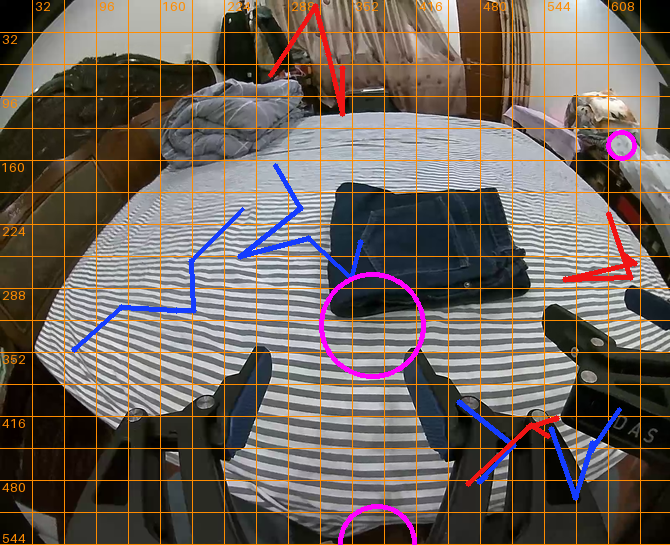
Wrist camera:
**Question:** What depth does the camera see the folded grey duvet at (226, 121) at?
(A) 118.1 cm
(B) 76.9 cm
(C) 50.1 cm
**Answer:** B

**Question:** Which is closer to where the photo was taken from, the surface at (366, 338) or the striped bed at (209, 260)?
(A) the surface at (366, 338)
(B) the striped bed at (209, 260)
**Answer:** A

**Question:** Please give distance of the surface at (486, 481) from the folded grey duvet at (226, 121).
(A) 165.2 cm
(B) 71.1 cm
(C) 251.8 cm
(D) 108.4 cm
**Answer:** D

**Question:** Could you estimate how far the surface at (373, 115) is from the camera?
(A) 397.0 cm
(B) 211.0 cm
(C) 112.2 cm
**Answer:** C

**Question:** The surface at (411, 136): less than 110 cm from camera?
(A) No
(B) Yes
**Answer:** B

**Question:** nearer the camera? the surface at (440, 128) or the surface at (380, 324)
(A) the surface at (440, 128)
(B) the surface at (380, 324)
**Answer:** B

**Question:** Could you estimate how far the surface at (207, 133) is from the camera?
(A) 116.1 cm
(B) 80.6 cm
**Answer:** B

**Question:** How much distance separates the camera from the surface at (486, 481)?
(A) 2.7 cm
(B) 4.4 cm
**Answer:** B

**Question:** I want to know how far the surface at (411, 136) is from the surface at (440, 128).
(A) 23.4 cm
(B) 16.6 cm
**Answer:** A

